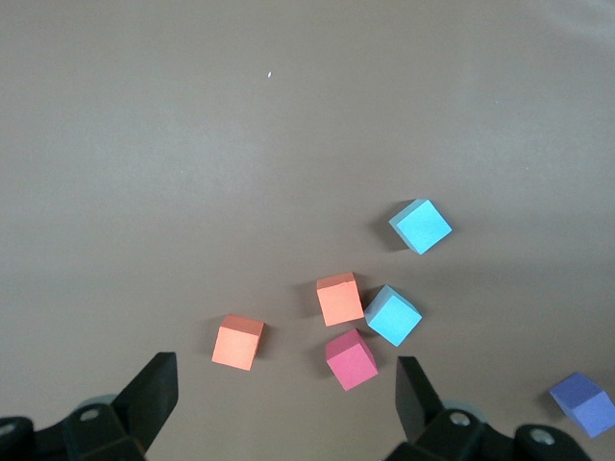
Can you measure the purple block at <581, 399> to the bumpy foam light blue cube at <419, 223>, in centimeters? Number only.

39.8

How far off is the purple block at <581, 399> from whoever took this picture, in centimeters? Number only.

59.4

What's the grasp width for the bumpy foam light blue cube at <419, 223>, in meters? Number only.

0.065

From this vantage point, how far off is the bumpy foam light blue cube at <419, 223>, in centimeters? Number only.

54.4

